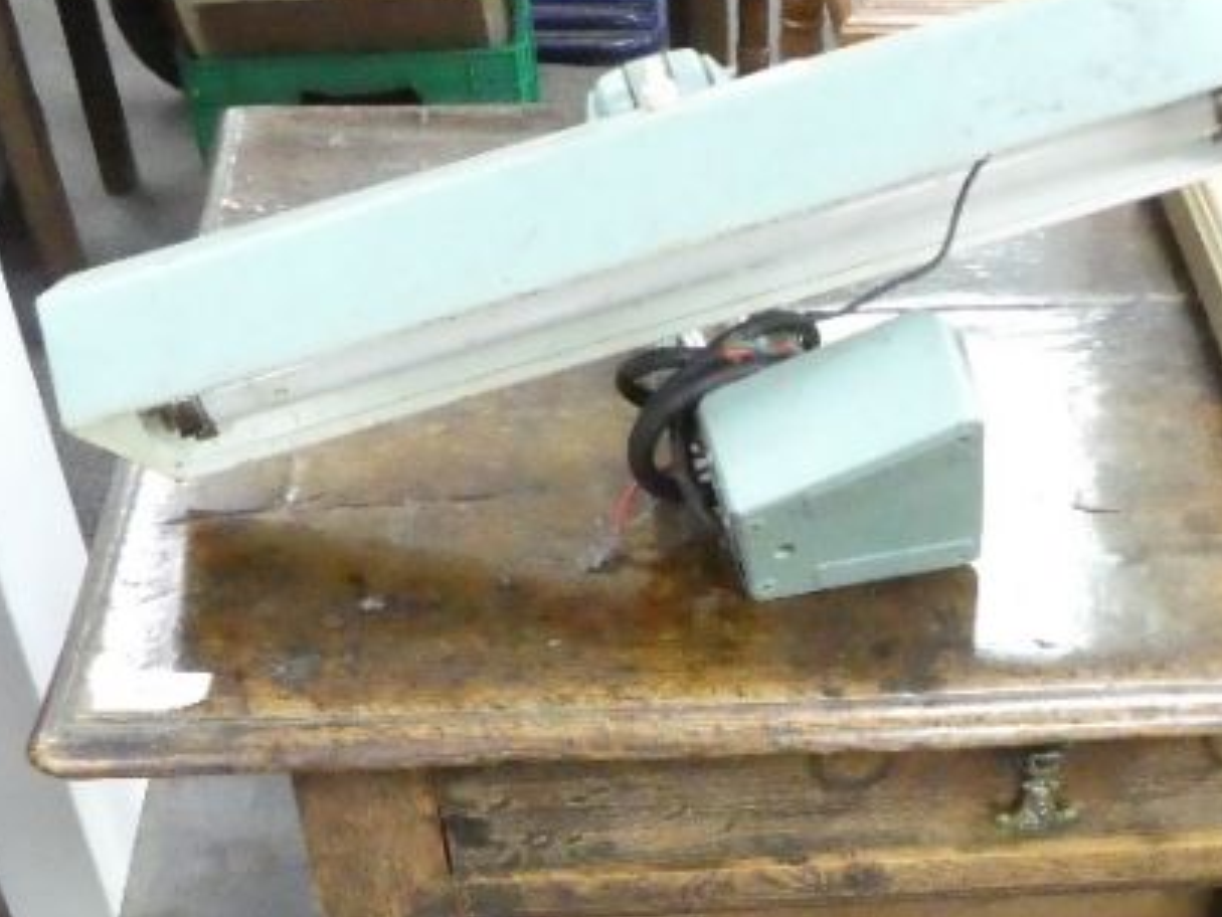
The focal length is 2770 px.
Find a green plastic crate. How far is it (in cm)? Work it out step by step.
Location: (372, 73)
Endpoints: (188, 101), (535, 49)
Apparent size = √((535 - 188)² + (101 - 49)²) = 351 px
True size ≈ 26.0 cm
Depth = focal length × true size / apparent size = 2770 × 26.0 / 351 = 205.2 cm
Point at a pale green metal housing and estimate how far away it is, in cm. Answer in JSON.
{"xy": [683, 209], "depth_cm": 92.5}
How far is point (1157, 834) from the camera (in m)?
1.063
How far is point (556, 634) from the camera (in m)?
0.984
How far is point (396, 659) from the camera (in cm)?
97.3
